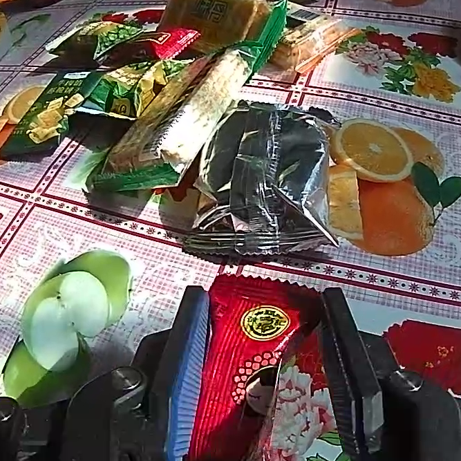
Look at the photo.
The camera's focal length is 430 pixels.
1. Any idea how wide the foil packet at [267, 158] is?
roughly 5.9 centimetres
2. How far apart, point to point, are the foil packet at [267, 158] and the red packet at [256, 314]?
That's roughly 9.1 centimetres.
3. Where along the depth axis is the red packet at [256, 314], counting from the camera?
Close to 11.4 centimetres.
